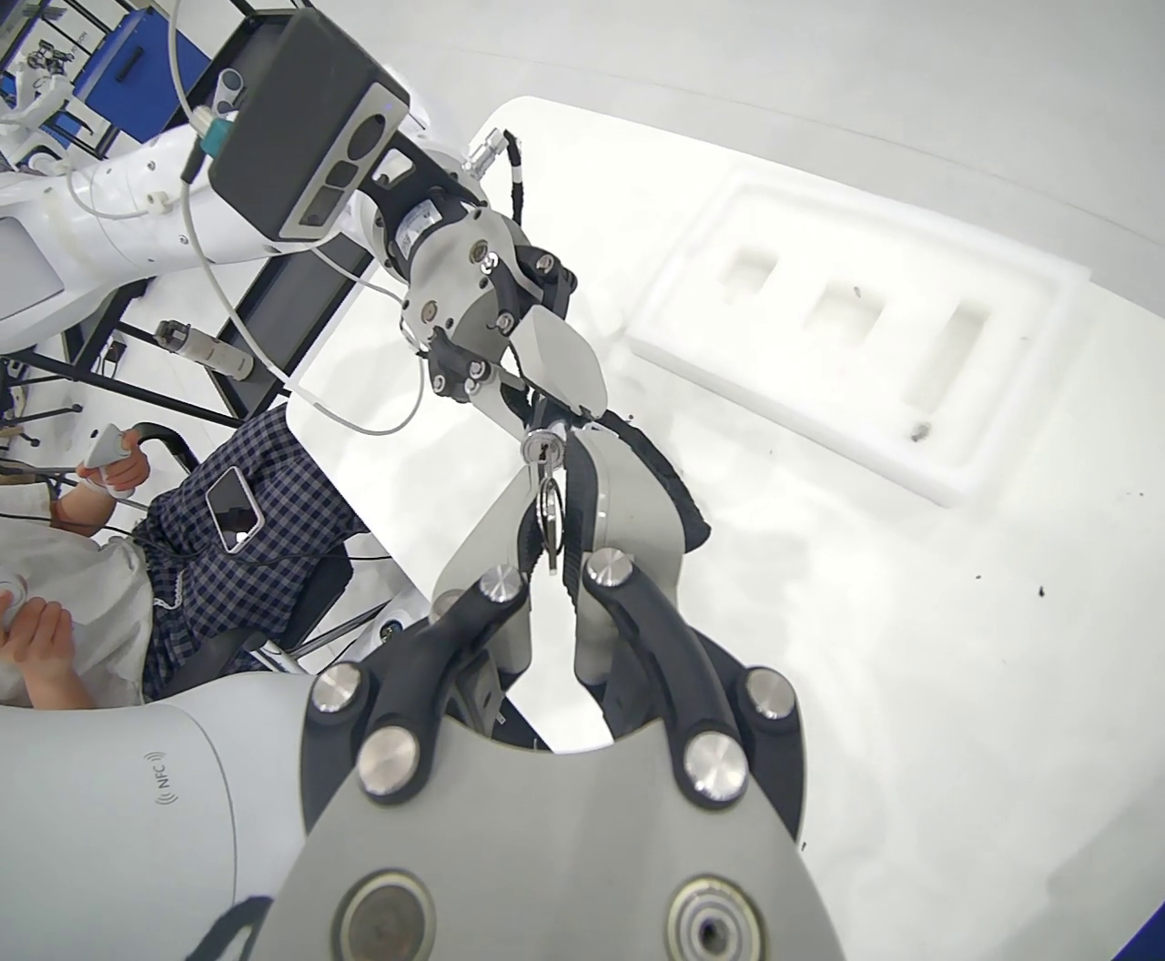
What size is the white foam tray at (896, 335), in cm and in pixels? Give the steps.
True span ≈ 31.4 cm
Edge pixels: (689, 227), (1031, 396)
Span in the image = √((1031 - 689)² + (396 - 227)²) = 381 px
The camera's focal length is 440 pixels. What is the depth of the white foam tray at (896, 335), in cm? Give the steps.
Distance = focal length × true span / span in the image = 440 × 31.4 / 381 = 36.3 cm
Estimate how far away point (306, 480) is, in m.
0.67
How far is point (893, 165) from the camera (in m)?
0.96
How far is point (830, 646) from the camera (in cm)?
33.6
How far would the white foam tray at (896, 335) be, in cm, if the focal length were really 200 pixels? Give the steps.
Distance = focal length × true span / span in the image = 200 × 31.4 / 381 = 16.5 cm
